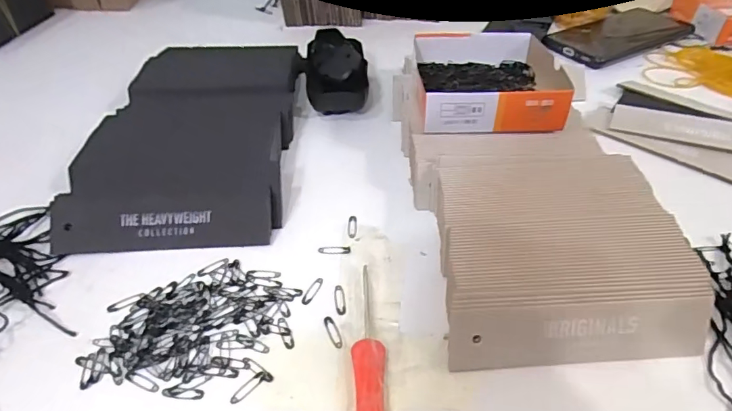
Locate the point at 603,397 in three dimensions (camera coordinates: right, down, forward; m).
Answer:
(0.108, 0.088, 0.216)

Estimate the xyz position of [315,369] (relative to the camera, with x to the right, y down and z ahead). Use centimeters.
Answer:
(-2.4, 7.9, 22.7)

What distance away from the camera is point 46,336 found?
235 millimetres

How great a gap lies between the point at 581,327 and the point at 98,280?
0.841 feet

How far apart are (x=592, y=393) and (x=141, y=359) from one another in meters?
0.213

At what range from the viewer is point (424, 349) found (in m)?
0.236

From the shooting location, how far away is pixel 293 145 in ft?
1.199

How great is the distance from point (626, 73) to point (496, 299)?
34.8 centimetres

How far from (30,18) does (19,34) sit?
0.111 feet

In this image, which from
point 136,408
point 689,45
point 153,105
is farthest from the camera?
point 689,45

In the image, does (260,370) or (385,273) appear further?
(385,273)

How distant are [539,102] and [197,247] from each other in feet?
0.769

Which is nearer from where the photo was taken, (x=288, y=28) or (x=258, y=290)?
(x=258, y=290)

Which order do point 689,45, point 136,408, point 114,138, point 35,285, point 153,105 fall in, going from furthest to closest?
point 689,45 > point 153,105 > point 114,138 > point 35,285 > point 136,408

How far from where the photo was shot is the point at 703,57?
1.550 ft

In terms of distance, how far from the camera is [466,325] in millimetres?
221

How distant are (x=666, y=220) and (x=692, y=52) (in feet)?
1.067

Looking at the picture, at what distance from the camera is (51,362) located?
224mm

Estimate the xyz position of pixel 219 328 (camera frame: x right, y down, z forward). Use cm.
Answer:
(-7.5, 6.3, 24.2)

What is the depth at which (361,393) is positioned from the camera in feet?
0.693

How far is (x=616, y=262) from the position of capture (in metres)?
0.236

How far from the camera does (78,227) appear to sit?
280 millimetres

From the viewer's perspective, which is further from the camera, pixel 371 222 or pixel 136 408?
pixel 371 222
